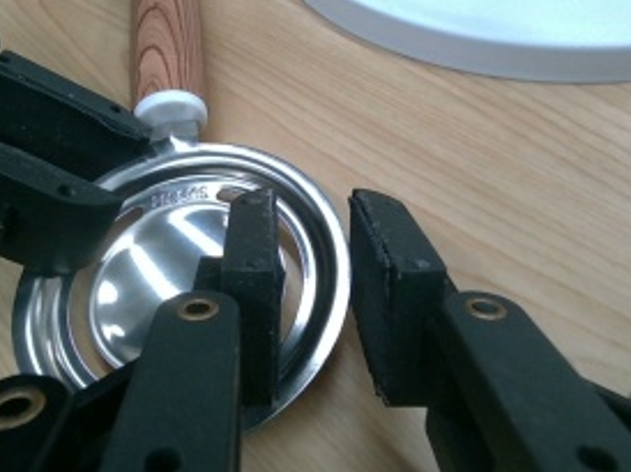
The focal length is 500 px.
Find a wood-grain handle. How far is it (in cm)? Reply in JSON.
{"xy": [169, 54], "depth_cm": 13.9}
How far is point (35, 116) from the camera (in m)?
0.122
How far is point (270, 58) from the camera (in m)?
0.162
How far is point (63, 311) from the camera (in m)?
0.095
